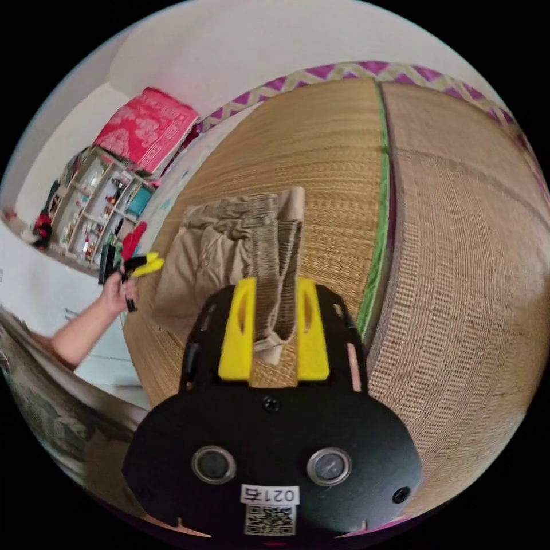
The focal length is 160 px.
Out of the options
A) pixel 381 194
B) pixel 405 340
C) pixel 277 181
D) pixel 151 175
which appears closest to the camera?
pixel 405 340

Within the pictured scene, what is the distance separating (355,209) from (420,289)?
244 millimetres

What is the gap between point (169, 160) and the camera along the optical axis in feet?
4.833

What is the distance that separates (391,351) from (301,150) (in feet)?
2.376

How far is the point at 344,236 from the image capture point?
35.8 cm

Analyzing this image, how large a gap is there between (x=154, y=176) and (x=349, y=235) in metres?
2.361

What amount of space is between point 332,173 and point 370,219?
0.214m

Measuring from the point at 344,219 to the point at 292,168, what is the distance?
313 millimetres

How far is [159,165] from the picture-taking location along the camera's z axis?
1.398 meters

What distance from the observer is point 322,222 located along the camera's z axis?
39.5cm

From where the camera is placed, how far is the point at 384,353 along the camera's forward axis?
0.255 m

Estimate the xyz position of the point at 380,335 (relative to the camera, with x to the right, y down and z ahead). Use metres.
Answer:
(0.203, 0.106, 0.269)

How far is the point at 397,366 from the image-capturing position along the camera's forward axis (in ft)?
0.769

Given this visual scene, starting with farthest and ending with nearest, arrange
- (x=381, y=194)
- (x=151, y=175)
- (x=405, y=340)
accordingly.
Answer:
(x=151, y=175) > (x=381, y=194) > (x=405, y=340)

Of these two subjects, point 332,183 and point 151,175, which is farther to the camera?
point 151,175

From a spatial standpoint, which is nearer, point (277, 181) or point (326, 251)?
point (326, 251)

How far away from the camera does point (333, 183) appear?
16.33 inches

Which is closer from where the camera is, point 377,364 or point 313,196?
point 377,364

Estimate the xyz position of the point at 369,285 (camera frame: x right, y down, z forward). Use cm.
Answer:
(19.3, 0.9, 30.5)

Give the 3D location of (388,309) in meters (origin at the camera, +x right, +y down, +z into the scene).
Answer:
(0.224, 0.056, 0.275)

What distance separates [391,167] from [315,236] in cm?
34.4

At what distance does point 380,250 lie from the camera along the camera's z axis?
313 mm

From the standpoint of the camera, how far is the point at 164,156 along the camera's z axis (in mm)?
1361
